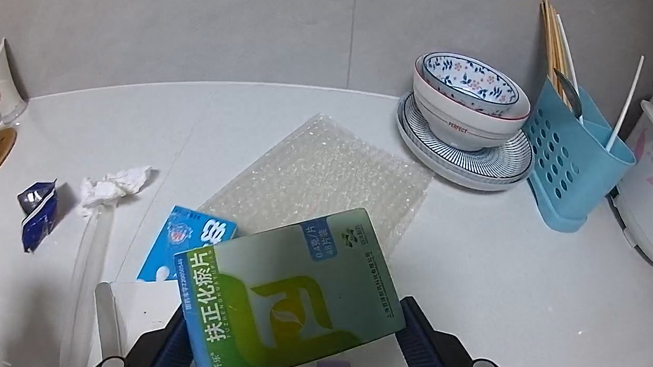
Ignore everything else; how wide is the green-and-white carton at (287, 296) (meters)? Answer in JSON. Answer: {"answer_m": 0.046}
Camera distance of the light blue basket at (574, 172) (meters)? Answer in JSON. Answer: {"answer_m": 0.260}
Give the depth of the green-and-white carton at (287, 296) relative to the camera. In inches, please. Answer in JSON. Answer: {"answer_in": 4.0}
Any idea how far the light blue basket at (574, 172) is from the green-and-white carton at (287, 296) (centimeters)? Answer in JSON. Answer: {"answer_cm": 35.5}
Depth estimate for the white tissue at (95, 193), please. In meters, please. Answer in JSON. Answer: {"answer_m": 0.305}
